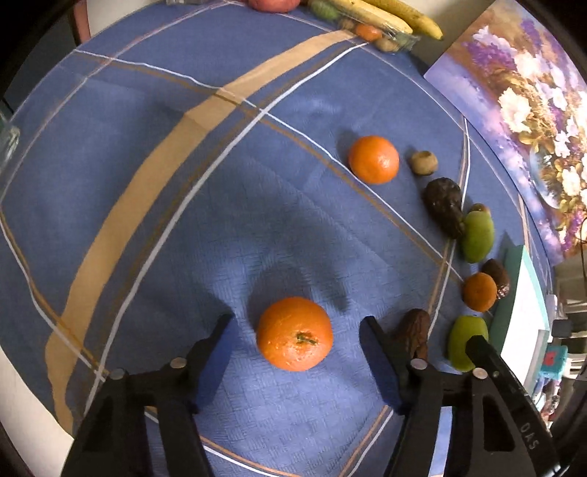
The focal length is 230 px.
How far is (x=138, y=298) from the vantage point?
10.0 cm

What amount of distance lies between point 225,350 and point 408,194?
0.549 ft

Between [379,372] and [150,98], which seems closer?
[379,372]

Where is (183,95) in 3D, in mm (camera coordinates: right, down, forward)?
(-86, -124, 123)

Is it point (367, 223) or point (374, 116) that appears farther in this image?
point (374, 116)

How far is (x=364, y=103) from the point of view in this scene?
0.545 ft

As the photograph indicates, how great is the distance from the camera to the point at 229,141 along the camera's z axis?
0.417ft

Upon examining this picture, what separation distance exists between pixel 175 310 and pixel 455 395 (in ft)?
0.442

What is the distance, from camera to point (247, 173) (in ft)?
0.417

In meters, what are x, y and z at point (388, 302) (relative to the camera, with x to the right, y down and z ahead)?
(0.061, 0.030, 0.140)

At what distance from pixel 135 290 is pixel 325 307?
0.110 meters

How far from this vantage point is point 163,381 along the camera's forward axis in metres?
0.062

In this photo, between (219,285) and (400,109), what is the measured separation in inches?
9.24

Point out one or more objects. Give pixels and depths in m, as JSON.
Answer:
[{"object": "orange", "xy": [294, 334], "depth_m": 0.093}]

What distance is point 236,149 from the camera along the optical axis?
12.7cm

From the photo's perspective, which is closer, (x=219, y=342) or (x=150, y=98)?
(x=219, y=342)

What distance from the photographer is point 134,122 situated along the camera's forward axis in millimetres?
110

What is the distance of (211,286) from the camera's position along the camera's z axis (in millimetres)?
113
